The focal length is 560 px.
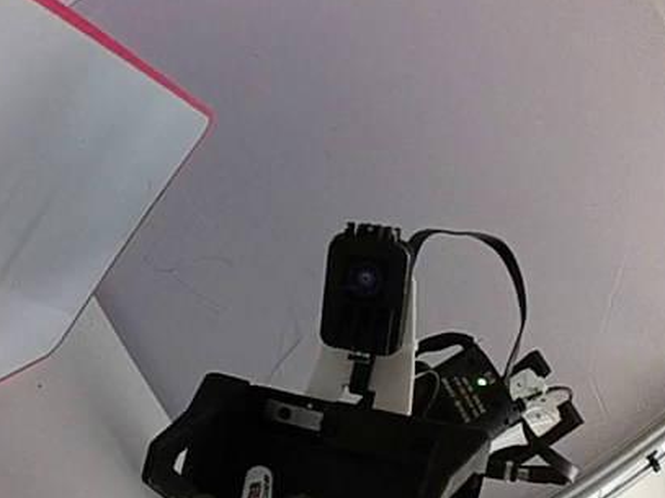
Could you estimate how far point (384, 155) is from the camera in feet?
2.487

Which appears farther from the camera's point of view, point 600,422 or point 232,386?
point 600,422

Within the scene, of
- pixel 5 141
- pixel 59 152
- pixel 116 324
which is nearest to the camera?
pixel 5 141

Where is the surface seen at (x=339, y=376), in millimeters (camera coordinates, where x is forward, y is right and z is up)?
(254, 4, -59)

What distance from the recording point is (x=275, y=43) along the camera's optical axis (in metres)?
0.754

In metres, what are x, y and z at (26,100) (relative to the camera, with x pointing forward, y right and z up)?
(0.217, -0.136, 0.067)

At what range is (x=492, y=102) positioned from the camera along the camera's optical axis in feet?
2.469

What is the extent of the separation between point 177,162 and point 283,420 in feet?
1.027

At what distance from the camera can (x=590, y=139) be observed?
752 millimetres

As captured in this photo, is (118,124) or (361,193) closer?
(118,124)

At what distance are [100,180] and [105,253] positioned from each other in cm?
14.0

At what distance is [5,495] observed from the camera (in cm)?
37.2

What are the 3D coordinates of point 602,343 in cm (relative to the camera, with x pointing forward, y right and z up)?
(76.3, 40.6, -14.1)

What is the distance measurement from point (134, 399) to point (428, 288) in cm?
42.5

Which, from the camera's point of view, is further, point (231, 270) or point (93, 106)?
point (231, 270)

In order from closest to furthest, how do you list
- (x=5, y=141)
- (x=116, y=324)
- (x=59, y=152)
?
(x=5, y=141) → (x=59, y=152) → (x=116, y=324)

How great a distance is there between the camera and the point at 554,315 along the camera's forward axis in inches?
30.03

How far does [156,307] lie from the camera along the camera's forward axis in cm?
76.3

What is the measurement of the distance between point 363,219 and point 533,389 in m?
0.349

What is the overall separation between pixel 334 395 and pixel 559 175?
622mm

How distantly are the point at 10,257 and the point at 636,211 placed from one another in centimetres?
79.9

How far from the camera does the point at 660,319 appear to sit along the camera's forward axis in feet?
2.496

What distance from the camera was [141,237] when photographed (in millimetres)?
763
